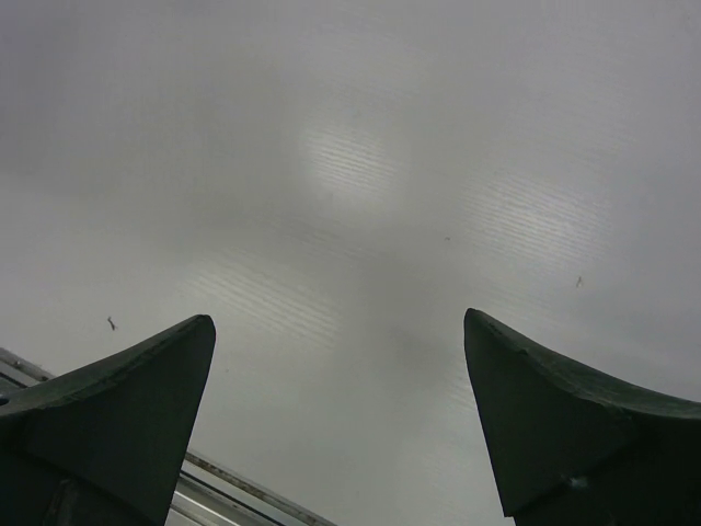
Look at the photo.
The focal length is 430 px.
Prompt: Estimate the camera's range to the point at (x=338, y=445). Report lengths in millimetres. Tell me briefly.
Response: The camera is separated from the point at (x=338, y=445) by 325 millimetres.

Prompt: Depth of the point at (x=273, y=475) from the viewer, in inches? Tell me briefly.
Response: The camera sees the point at (x=273, y=475) at a depth of 13.4 inches.

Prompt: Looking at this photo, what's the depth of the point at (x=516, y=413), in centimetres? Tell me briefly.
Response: Measured from the camera, the point at (x=516, y=413) is 10.1 centimetres away.

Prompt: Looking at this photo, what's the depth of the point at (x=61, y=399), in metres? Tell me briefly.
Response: In this image, the depth of the point at (x=61, y=399) is roughly 0.077 metres.

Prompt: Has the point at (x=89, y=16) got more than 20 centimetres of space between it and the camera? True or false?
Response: true

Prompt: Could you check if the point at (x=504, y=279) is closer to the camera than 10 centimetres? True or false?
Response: false

